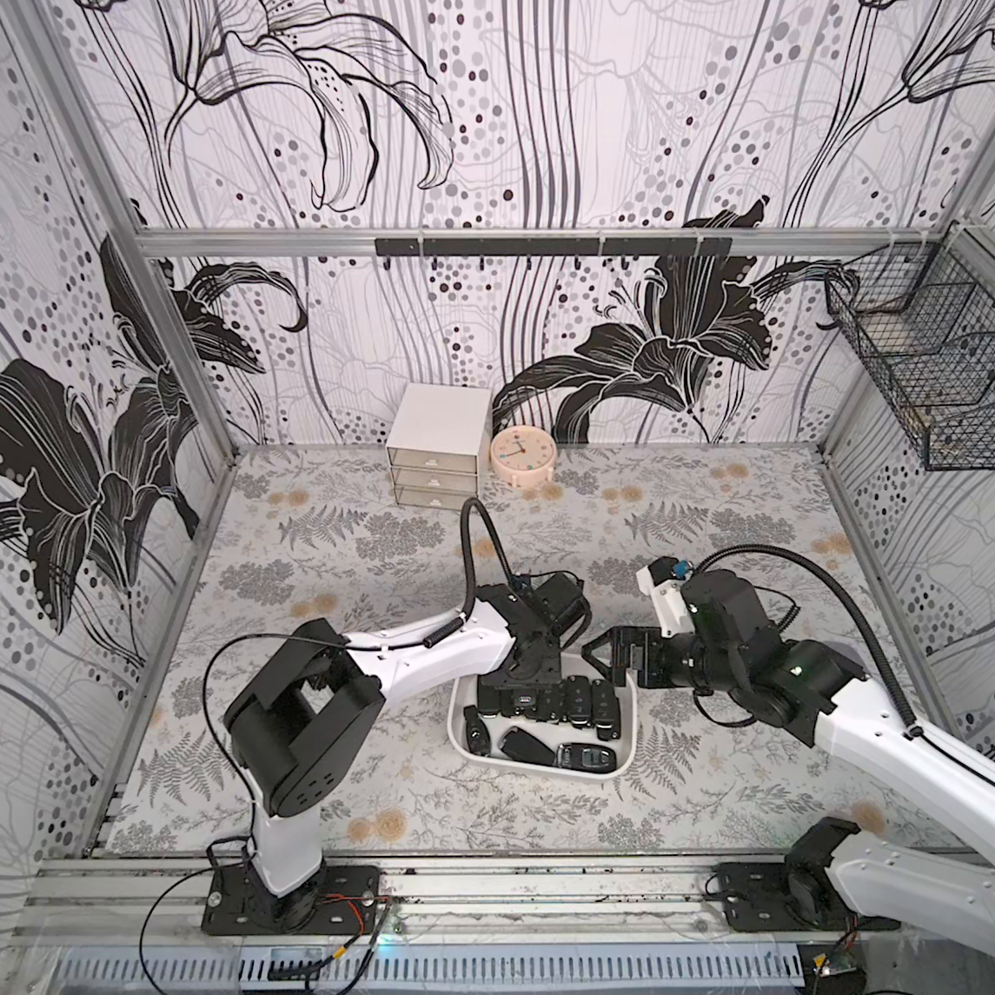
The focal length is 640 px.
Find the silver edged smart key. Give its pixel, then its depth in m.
(580, 756), 0.845 m
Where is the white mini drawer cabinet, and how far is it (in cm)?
(440, 434), 107.2 cm
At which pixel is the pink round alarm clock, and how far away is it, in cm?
(521, 456), 118.8 cm
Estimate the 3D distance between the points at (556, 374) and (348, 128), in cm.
50.9
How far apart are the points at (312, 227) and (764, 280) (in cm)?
70.6
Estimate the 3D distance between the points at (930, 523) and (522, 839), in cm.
78.7
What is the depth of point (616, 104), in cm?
81.5
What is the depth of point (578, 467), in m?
1.206
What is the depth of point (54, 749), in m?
0.809
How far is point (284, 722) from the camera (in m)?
0.497
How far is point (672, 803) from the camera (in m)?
0.822
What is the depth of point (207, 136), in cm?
83.4
